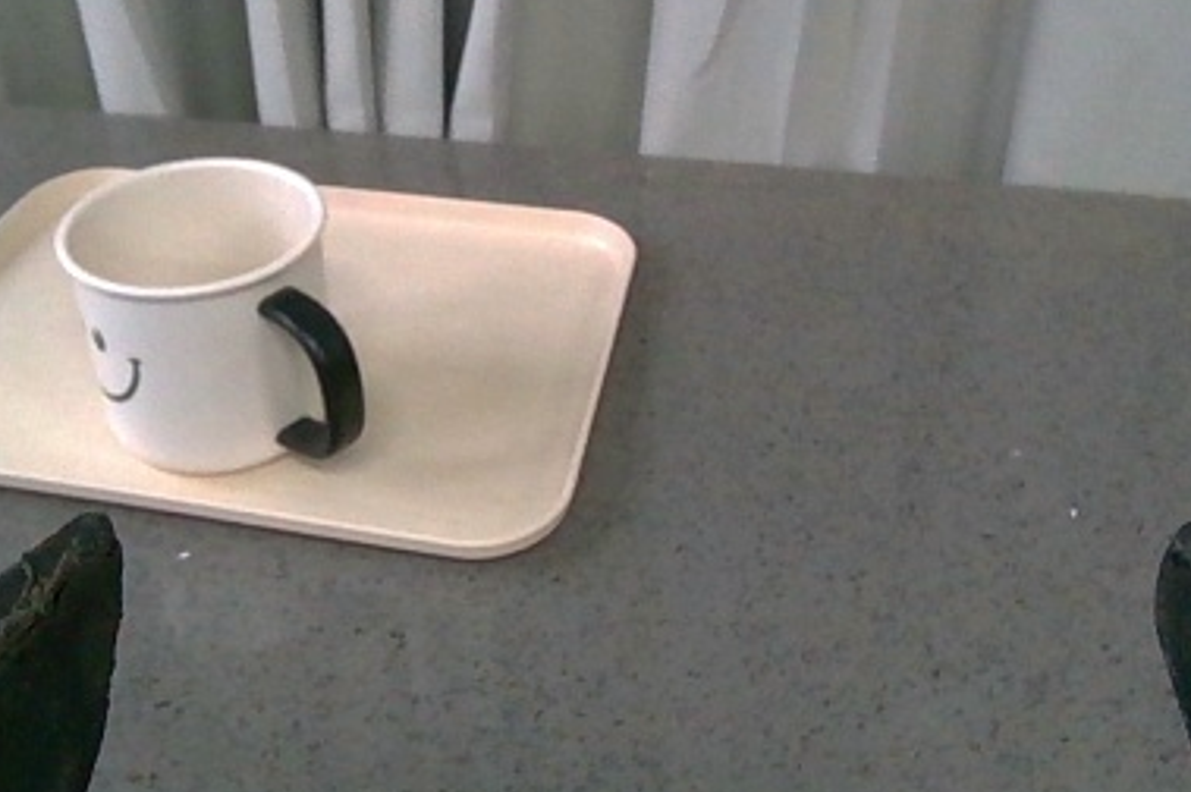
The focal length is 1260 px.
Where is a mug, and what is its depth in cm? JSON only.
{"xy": [227, 369], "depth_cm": 43.1}
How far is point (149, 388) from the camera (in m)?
0.44
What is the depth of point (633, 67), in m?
0.67
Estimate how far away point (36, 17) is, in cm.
75.2
